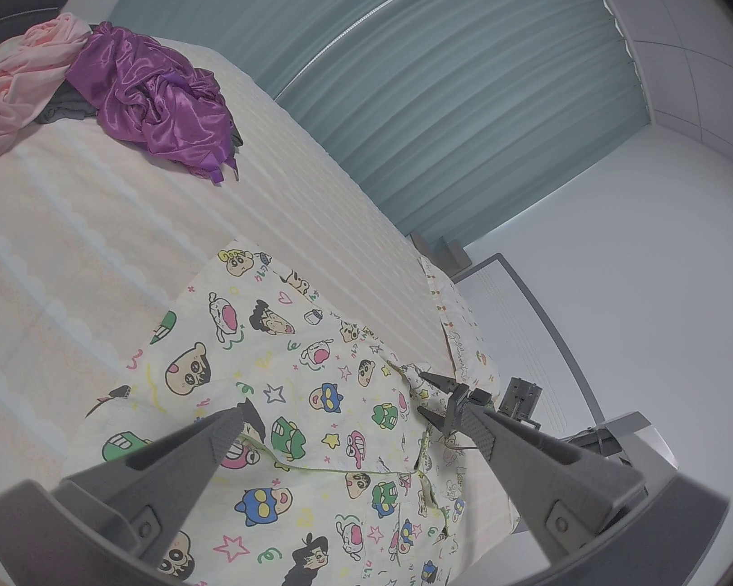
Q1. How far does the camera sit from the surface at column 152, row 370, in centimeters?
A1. It's about 13.8 centimeters away.

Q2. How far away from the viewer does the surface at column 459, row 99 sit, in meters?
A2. Somewhere near 1.108 meters.

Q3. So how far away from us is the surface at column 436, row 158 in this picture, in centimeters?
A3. I'd say 136.5 centimeters.

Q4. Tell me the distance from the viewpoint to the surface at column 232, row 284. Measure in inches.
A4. I'd say 9.9 inches.

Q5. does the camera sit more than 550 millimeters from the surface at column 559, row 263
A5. yep

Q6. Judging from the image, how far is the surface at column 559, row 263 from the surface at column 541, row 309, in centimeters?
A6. roughly 35.6 centimeters

